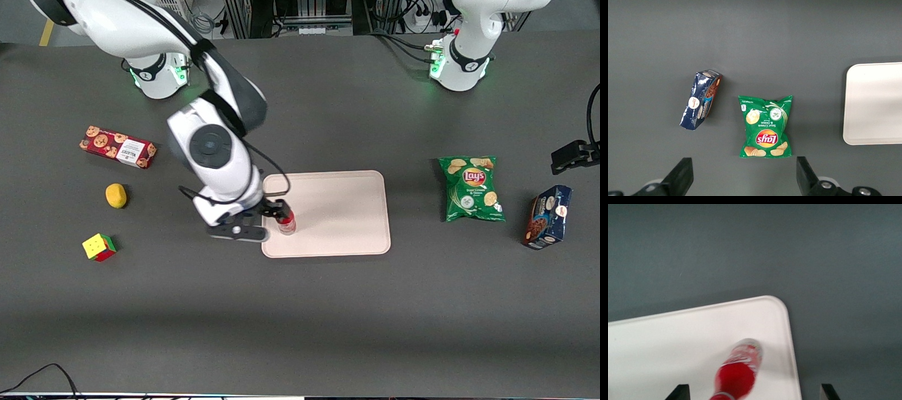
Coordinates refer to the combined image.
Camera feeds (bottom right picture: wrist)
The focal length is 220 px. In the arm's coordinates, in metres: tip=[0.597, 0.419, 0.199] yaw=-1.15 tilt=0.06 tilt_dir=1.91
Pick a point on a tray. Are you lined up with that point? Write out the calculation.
Tray: at (649, 352)
Where the gripper would land: (768, 333)
Offset right in the picture ~ -0.184 m
Offset up in the picture ~ -0.027 m
Picture right, in the arm's axes = (cos(yaw), sin(yaw)) = (cos(-1.15), sin(-1.15)) = (0.408, -0.913)
Picture up, in the arm's axes = (-sin(yaw), cos(yaw)) = (0.913, 0.408)
Move = offset right * picture right + offset up * picture up = -0.184 * (0.408, -0.913) + (-0.027) * (0.913, 0.408) = (-0.100, 0.157) m
Target = tip + move = (0.597, 0.419) + (-0.100, 0.157) = (0.497, 0.576) m
Distance to move = sqrt((-0.100)**2 + 0.157**2) = 0.186 m
Lined up (within 0.02 m)? 0.186 >= 0.02, so no
